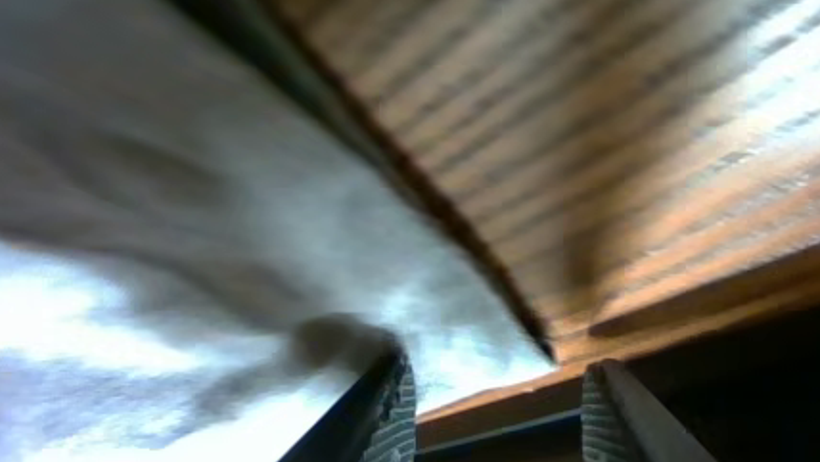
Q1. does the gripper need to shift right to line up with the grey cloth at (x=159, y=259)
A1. no

